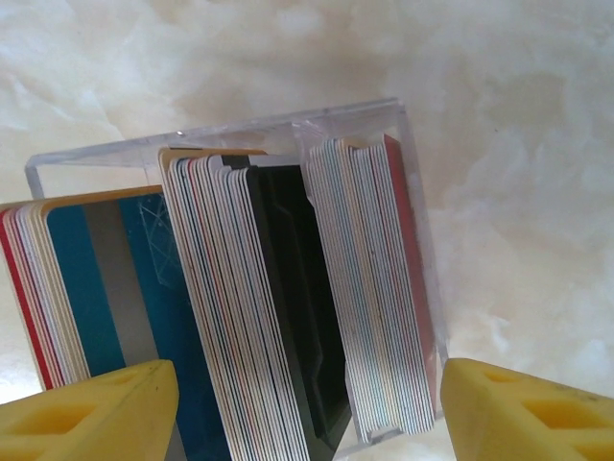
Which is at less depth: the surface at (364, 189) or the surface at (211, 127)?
The surface at (364, 189) is the nearer one.
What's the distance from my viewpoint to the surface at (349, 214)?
Looks like 0.097 metres.
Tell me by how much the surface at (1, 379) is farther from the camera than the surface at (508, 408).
That's about 0.090 metres.
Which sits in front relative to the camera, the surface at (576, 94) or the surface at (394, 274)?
The surface at (394, 274), it seems.
